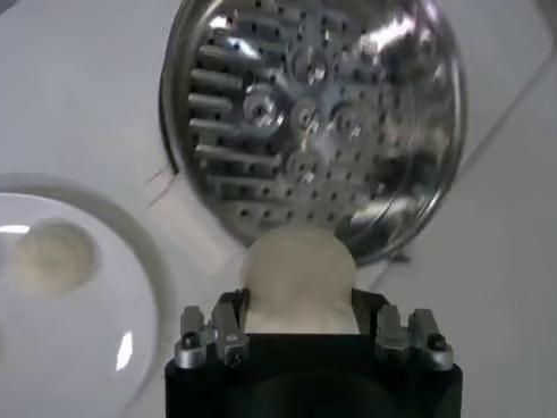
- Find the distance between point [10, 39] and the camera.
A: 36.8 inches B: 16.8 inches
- B
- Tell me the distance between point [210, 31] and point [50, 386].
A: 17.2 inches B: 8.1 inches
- A
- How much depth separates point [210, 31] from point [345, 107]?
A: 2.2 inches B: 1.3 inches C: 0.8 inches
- A
